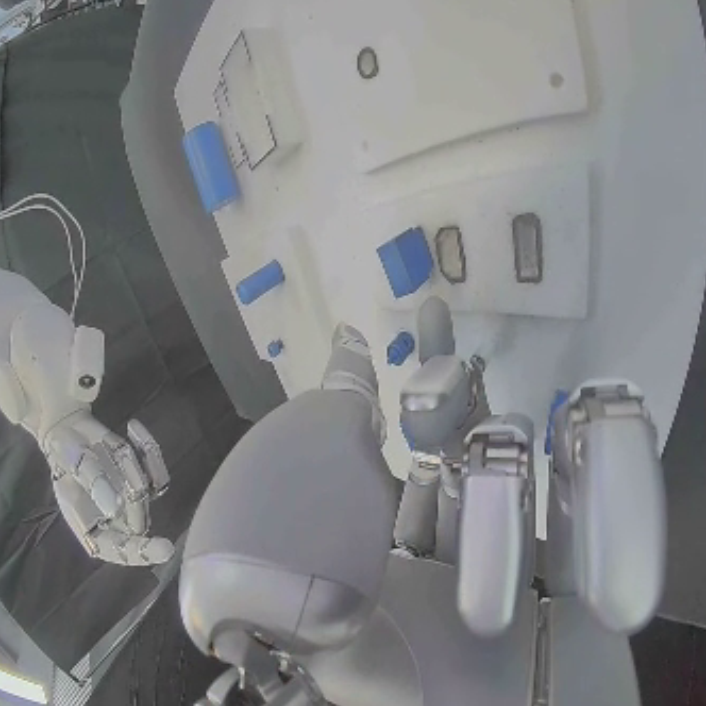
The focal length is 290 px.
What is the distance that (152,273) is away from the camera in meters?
0.912

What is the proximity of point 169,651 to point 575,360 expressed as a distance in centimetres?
121.7

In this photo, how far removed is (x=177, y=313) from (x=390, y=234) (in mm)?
1132

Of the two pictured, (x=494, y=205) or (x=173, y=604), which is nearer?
(x=494, y=205)

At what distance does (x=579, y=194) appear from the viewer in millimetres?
81

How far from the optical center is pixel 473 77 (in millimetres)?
89

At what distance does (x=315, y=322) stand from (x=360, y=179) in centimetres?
10.6

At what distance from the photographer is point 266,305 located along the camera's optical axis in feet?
0.919

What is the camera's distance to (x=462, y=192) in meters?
0.117

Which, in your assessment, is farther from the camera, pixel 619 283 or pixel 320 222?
pixel 320 222

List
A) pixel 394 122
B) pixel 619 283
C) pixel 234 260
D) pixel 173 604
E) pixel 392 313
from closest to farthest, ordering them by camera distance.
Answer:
pixel 619 283 < pixel 394 122 < pixel 392 313 < pixel 234 260 < pixel 173 604

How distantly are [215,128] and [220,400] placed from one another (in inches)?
48.05

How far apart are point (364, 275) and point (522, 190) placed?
0.359 feet

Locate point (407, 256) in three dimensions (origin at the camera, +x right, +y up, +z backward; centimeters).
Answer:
(2.5, 3.6, -13.0)

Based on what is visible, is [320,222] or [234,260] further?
[234,260]

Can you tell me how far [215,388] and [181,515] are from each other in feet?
1.681

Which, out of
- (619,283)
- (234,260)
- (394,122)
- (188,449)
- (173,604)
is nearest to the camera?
(619,283)

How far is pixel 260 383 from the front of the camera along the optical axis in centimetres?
46.8

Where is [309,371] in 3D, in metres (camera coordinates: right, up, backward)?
(-0.043, -0.014, -0.283)

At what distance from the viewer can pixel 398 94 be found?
0.372 ft

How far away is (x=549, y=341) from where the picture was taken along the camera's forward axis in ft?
0.399

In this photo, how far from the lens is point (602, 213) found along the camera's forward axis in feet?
0.268

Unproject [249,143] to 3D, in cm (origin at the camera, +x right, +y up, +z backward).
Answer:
(-7.3, 11.7, -17.8)
